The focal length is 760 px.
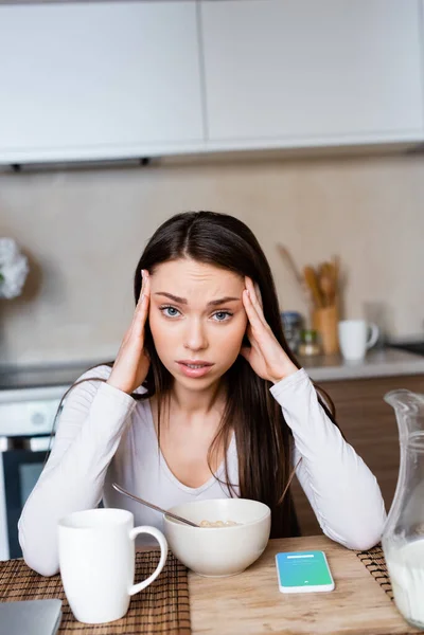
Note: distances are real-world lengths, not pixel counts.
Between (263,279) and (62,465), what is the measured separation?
1.55ft

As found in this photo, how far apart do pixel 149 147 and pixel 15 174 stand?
22.8 inches

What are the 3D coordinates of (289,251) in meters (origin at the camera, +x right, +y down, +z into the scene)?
(0.29, -0.24, 2.80)

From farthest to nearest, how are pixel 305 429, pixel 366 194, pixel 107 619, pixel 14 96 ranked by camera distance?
pixel 366 194 > pixel 14 96 > pixel 305 429 > pixel 107 619

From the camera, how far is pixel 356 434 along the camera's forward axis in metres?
2.30

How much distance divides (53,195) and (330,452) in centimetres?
187

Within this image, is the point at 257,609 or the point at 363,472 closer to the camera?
the point at 257,609

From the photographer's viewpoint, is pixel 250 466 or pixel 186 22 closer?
pixel 250 466

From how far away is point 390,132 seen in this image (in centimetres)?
250

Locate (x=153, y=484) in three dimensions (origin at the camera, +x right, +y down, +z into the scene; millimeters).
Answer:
(-106, 299, 1362)

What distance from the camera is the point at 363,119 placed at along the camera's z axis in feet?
8.16

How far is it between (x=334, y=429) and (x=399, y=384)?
1252 millimetres

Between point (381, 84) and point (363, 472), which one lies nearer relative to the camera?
point (363, 472)

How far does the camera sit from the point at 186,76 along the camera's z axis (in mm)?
2410

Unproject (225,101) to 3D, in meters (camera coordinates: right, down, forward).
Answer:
(0.04, -0.69, 2.43)

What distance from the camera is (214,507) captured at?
1.05 m

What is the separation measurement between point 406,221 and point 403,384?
2.57 ft

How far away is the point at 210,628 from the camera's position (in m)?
0.79

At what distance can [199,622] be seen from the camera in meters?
0.81

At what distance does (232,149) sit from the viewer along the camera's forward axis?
8.05ft

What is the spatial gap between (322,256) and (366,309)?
0.85 feet

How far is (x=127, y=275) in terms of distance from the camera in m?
2.74

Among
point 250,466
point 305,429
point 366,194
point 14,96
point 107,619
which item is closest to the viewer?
point 107,619
